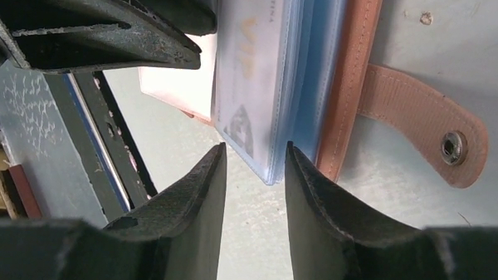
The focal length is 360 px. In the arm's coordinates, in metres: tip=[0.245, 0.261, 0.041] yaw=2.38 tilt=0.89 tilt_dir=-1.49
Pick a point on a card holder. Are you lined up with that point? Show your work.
Card holder: pixel (376, 92)
Spot straight below the gripper: (263, 147)
Gap right in the image ≈ 0.037 m
Gap up in the image ≈ 0.027 m
Image right, in the arm's axes = (cos(yaw), sin(yaw)) = (cos(2.38), sin(2.38)) = (-0.724, 0.690)
Image up, in the arm's axes = (-sin(yaw), cos(yaw)) = (-0.690, -0.724)
Move = gap right × image right + gap up × image up = 0.037 × (-0.724, 0.690) + 0.027 × (-0.690, -0.724) = (-0.045, 0.006) m
Target = tip + move = (0.245, 0.261) + (-0.045, 0.006) = (0.200, 0.267) m
Distance to move = √((-0.045)² + 0.006²) = 0.045 m
Lined up (within 0.02 m)? 0.045 ≥ 0.02, so no
